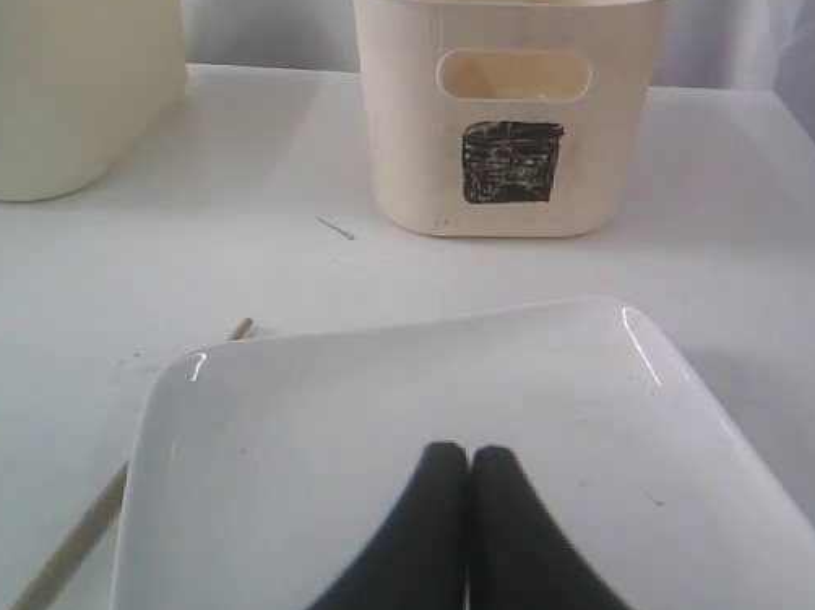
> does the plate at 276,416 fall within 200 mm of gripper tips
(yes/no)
no
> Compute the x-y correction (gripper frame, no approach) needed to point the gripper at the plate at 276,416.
83 mm left, 109 mm down
